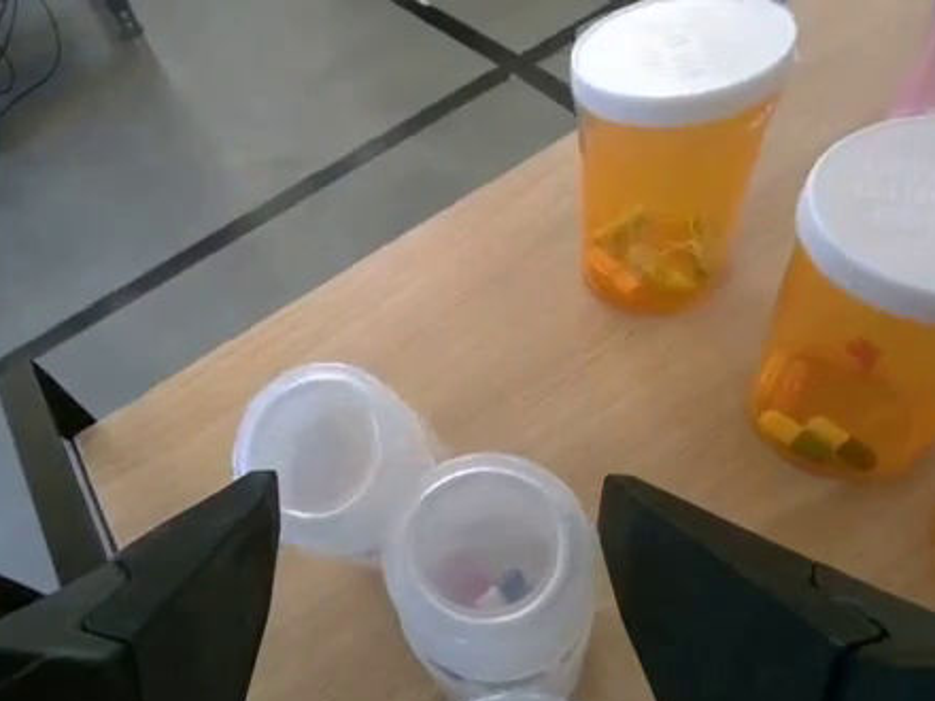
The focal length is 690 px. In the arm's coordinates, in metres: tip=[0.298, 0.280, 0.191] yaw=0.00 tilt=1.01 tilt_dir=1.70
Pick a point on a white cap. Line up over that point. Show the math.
White cap: at (931, 204)
Going straight down, the gripper lands at: (460, 525)
Gap right in the image: about 0.083 m
Gap up in the image: about 0.040 m
Image right, in the arm's axes = (cos(yaw), sin(yaw)) = (cos(0.00), sin(0.00)) = (1.000, 0.000)
Image up, in the arm's axes = (-sin(yaw), cos(yaw)) = (0.000, 1.000)
Move = gap right * image right + gap up * image up = 0.083 * (1.000, 0.000) + 0.040 * (0.000, 1.000) = (0.083, 0.040) m
Goal = tip + move = (0.298, 0.280) + (0.083, 0.040) = (0.381, 0.320) m
Distance to move = sqrt(0.083^2 + 0.040^2) = 0.092 m
Lined up already (within 0.02 m)? 0.092 >= 0.02, so no
